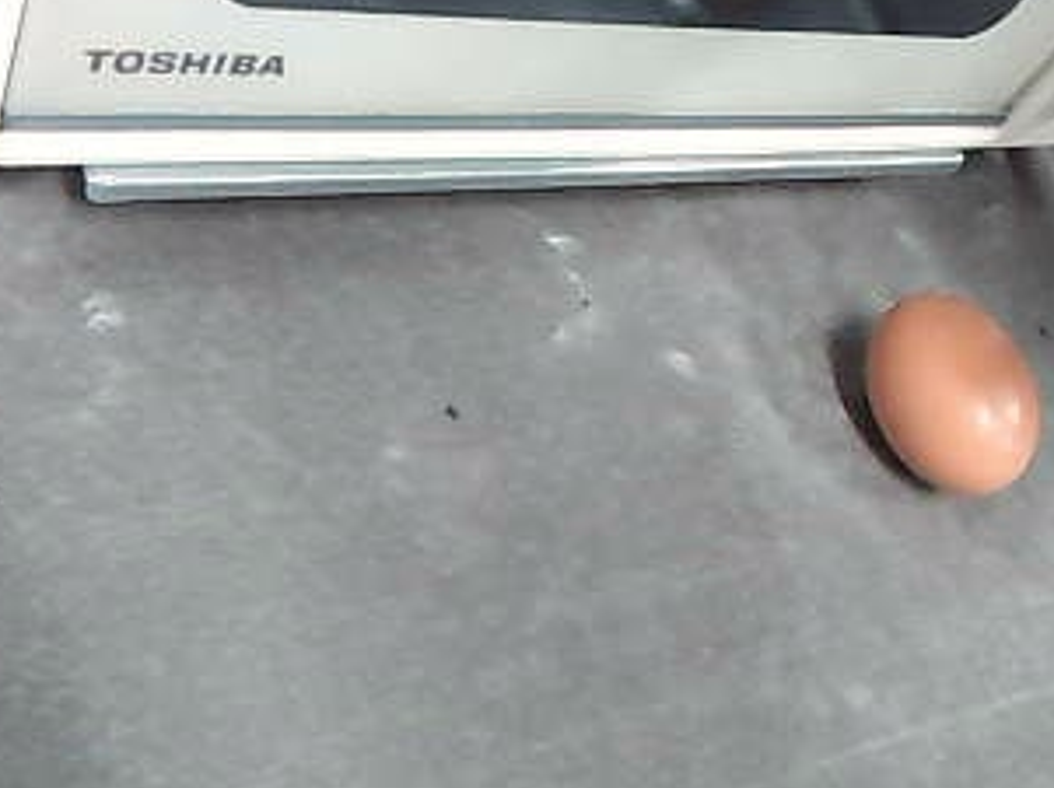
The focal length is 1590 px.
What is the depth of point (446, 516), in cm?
37.2
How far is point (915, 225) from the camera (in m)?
0.512
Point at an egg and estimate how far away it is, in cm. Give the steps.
Pixel: (954, 397)
Opposite edges: (901, 299), (998, 493)
Span in the image = sqrt((998 - 901)^2 + (493 - 299)^2) = 217 px
True span: about 6.2 cm
Depth = focal length * true span / span in the image = 1590 * 6.2 / 217 = 45.4 cm
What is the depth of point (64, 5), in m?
0.295
